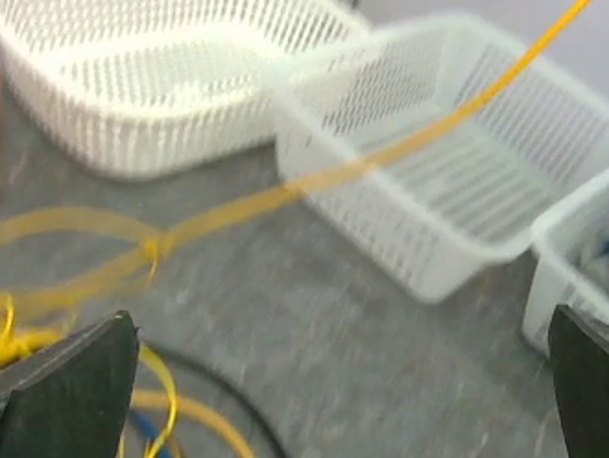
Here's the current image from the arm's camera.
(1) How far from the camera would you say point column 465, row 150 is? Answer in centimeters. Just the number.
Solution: 79.0
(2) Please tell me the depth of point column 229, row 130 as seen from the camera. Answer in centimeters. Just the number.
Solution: 63.7
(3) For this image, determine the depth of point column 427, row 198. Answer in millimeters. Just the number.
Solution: 701
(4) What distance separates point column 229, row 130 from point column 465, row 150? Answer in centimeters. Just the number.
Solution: 28.7
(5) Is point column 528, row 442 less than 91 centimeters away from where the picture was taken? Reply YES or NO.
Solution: YES
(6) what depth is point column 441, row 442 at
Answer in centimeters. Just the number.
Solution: 50.2
